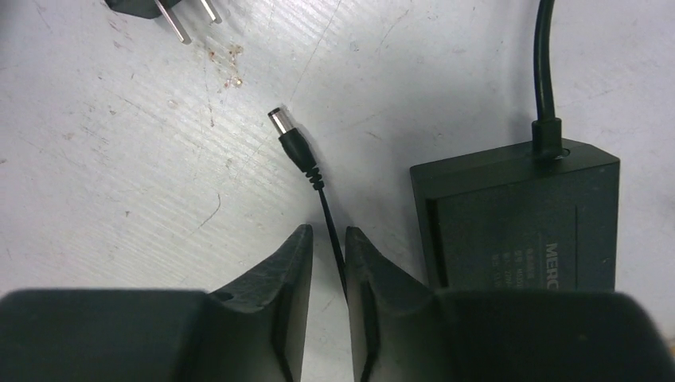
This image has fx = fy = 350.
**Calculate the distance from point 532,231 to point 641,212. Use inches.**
2.9 inches

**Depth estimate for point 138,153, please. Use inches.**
5.4 inches

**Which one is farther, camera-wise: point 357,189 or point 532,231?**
point 357,189

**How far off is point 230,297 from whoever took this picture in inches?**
2.8 inches

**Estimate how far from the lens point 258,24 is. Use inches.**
4.7 inches

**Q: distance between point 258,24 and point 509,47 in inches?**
3.4 inches

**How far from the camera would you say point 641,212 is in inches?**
5.4 inches

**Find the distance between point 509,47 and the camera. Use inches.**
4.7 inches

